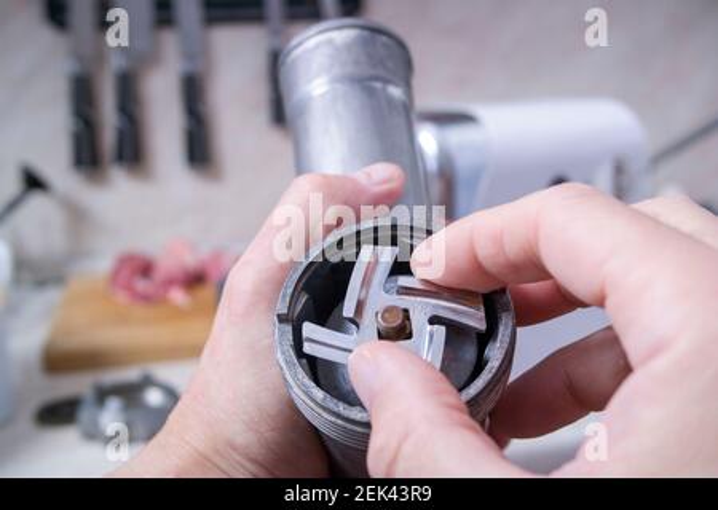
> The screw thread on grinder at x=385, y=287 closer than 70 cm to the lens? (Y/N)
Y
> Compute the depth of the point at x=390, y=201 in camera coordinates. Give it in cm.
36.0 cm
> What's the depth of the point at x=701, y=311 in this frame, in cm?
25.3 cm
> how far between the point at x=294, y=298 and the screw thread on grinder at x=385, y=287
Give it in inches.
1.0 in
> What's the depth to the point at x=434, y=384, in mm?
271 mm
